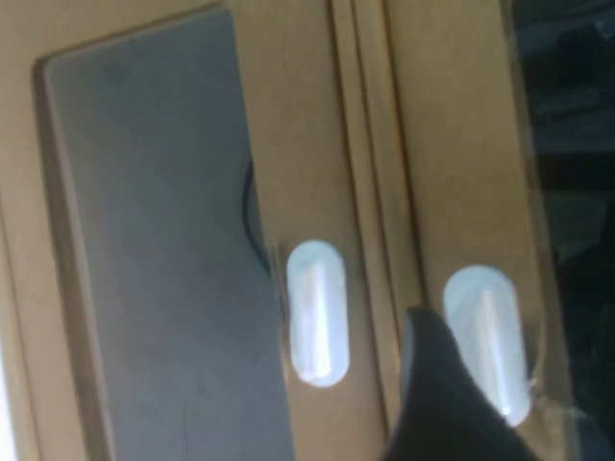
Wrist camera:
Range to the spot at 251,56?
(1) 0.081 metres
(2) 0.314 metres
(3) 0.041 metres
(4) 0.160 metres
4

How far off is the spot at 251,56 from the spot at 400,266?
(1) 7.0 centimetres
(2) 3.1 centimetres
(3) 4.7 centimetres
1

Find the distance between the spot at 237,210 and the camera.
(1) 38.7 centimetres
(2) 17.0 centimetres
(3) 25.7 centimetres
2

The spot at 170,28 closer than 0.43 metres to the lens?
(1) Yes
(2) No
1

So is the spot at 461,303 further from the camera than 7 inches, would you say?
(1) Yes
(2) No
2

